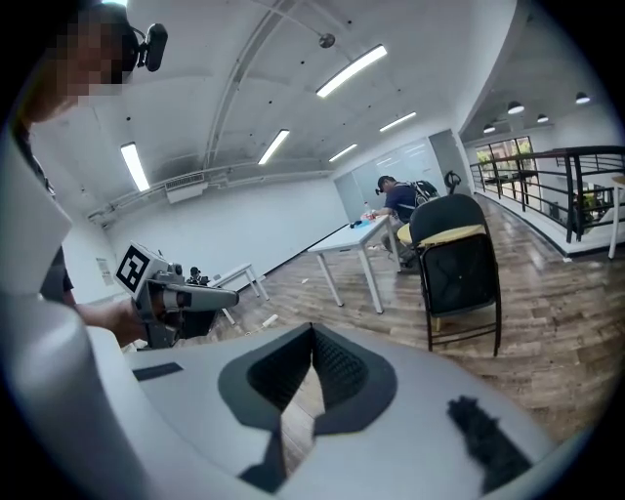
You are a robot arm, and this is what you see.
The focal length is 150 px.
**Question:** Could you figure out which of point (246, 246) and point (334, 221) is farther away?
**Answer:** point (334, 221)

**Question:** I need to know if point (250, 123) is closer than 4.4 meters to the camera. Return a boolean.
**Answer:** true

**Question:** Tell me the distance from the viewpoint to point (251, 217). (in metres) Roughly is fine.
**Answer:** 4.1 meters

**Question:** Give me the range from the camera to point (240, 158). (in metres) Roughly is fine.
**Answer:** 3.7 meters

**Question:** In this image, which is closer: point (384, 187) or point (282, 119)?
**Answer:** point (384, 187)

